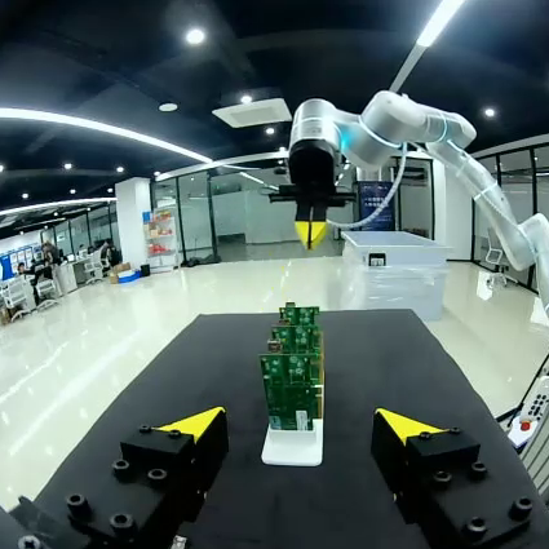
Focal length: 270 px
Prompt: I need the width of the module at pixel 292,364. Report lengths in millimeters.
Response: 69 millimeters

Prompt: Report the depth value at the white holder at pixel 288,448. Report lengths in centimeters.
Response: 33.5 centimeters

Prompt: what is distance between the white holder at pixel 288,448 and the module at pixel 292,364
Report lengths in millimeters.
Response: 132 millimeters

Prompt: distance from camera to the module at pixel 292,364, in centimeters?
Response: 29.8 centimeters

